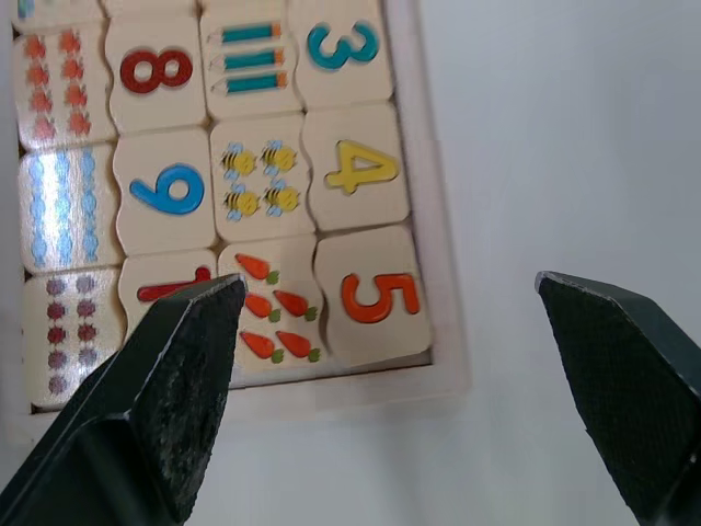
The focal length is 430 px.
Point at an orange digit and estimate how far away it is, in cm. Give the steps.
Location: (376, 312)
Endpoints: (381, 275), (381, 320)
Span in pixels = 320 - 275 = 45 px
Actual span ≈ 1.3 cm
Distance = focal length · actual span / span in pixels = 430 · 1.3 / 45 = 12.4 cm
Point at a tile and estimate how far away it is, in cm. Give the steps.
Location: (366, 271)
Endpoints: (359, 233), (384, 360)
Span in pixels = √((384 - 359)² + (360 - 233)²) = 129 px
Actual span ≈ 3.6 cm
Distance = focal length · actual span / span in pixels = 430 · 3.6 / 129 = 12.0 cm
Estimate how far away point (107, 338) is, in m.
0.118
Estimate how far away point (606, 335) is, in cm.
7.6
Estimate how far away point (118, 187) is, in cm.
12.1
